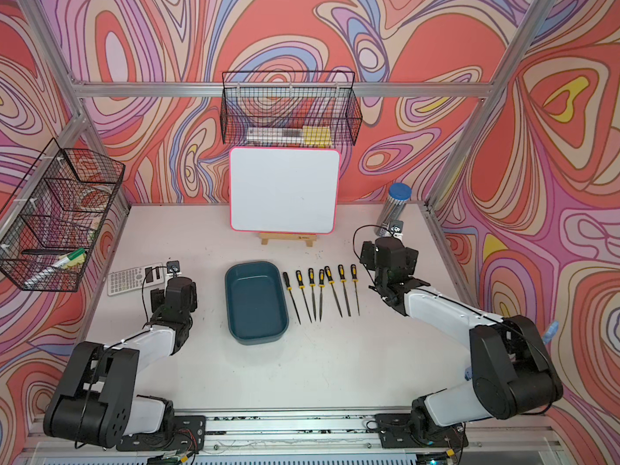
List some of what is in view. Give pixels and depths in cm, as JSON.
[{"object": "pink framed whiteboard", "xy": [272, 189], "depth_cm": 102.6}, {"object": "yellow box in basket", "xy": [313, 136], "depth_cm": 83.4}, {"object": "aluminium frame back bar", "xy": [476, 90], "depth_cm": 91.2}]
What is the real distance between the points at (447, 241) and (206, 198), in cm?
91.4
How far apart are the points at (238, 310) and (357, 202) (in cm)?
64.8
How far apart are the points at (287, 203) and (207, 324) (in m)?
0.451
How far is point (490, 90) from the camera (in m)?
0.907
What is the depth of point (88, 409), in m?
0.432
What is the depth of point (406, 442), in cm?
73.3
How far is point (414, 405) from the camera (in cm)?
69.4
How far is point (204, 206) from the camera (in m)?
1.247
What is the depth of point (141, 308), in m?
0.774
